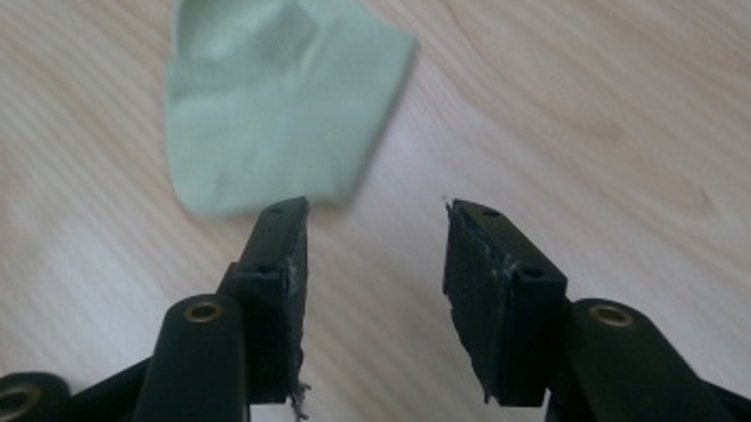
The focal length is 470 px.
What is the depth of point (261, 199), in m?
0.169
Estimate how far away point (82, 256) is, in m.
0.177
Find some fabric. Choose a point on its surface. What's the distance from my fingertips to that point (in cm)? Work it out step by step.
Where the fingertips would meet: pixel (368, 244), depth ≈ 11.2 cm
Fabric: pixel (286, 69), depth ≈ 18.5 cm
Ahead = object depth - fingertip depth = 18.5 - 11.2 = 7.3 cm
Right of the fingertips ≈ -2.7 cm
Down from the fingertips ≈ -6.6 cm
Distance = √(ahead² + right² + down²) = √(7.3² + (-2.7)² + (-6.6)²) = 10.2 cm
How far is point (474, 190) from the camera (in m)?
0.180
